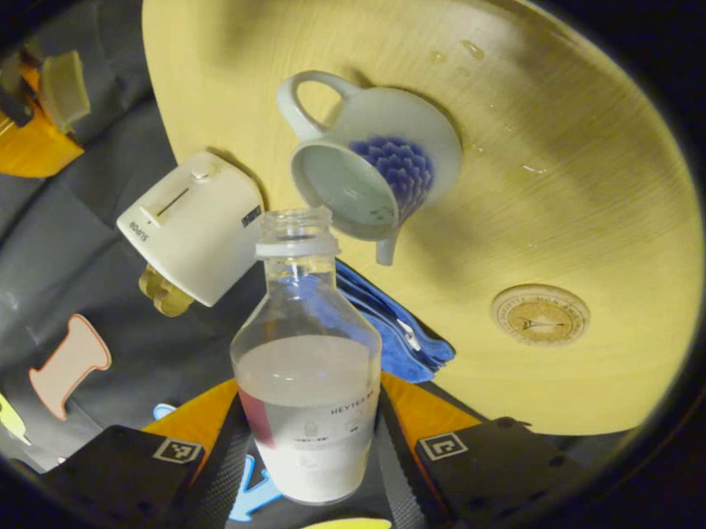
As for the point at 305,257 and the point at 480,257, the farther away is the point at 480,257.
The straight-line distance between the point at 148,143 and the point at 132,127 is 37 millimetres.
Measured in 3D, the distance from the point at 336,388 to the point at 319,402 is 8 millimetres.
